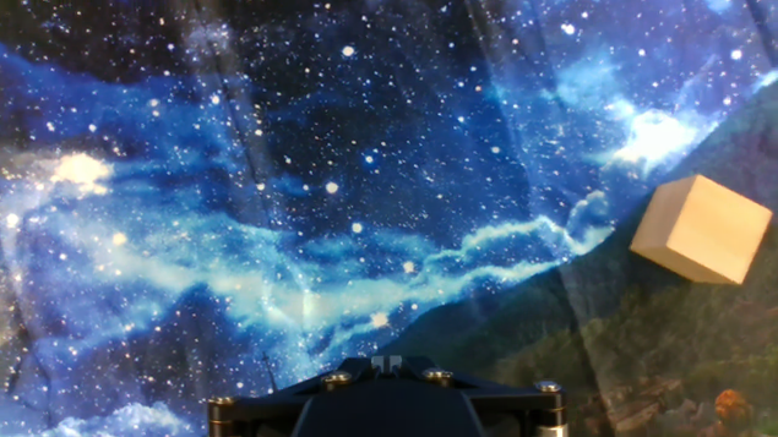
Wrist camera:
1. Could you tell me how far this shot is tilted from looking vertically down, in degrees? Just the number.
5
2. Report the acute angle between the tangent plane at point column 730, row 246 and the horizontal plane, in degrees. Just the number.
1
